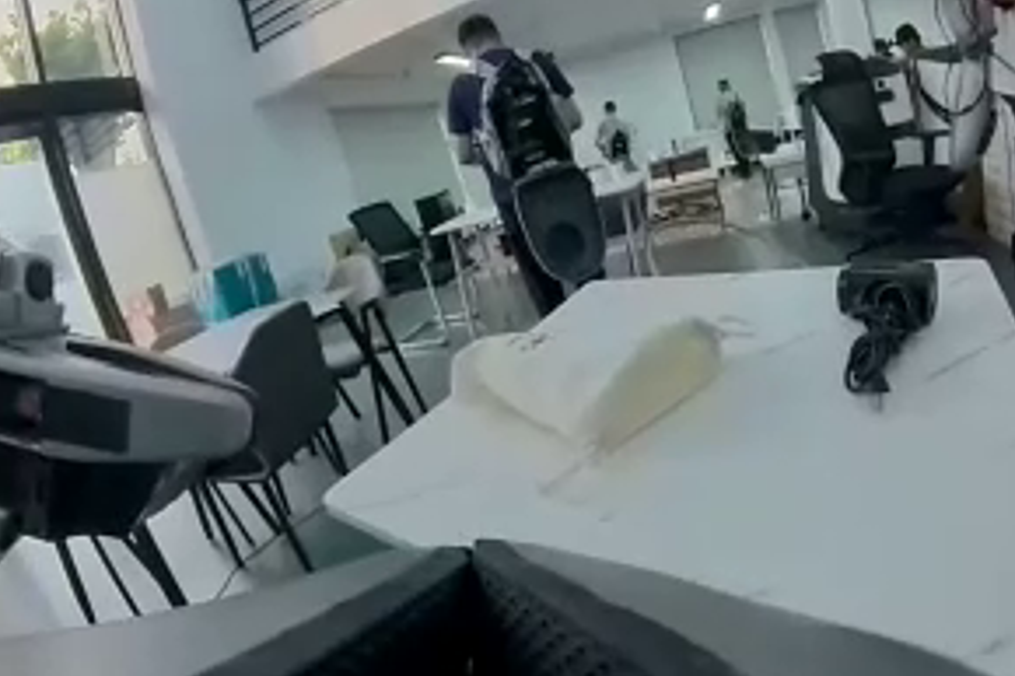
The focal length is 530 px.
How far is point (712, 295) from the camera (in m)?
0.833
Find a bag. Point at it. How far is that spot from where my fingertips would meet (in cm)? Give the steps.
Where the fingertips would meet: pixel (445, 530), depth ≈ 10.7 cm
Bag: pixel (523, 124), depth ≈ 198.2 cm
Ahead = object depth - fingertip depth = 198.2 - 10.7 = 187.5 cm
Right of the fingertips ≈ 18.0 cm
Down from the fingertips ≈ -65.6 cm
Total distance = √(ahead² + right² + down²) = √(187.5² + 18.0² + (-65.6)²) = 199.5 cm
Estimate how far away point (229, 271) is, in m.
3.672
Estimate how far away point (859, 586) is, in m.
0.283
